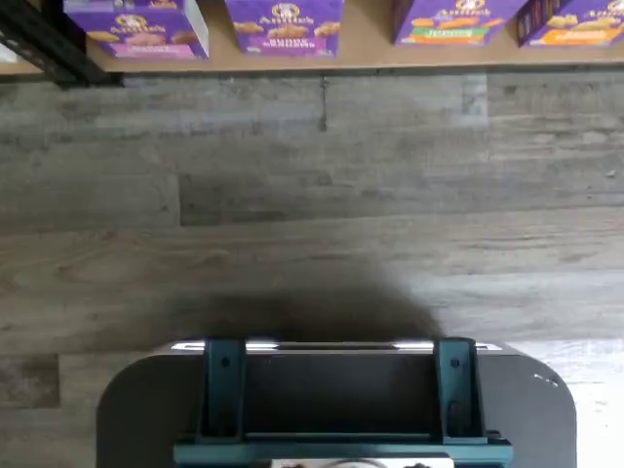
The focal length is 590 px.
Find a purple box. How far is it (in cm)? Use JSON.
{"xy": [302, 28], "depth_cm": 76.5}
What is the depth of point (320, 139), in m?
0.949
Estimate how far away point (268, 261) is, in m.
0.943
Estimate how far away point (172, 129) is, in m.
0.946
